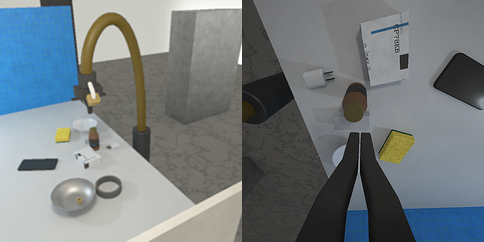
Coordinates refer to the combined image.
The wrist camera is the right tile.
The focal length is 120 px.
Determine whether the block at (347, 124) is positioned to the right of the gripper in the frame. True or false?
False.
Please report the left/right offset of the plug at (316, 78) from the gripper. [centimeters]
Left 8.8 cm.
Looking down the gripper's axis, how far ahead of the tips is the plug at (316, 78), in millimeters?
163 mm.
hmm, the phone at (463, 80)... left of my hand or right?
Right.
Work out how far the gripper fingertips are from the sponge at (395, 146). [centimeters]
24.3 cm.
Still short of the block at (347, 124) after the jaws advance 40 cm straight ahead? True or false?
False.
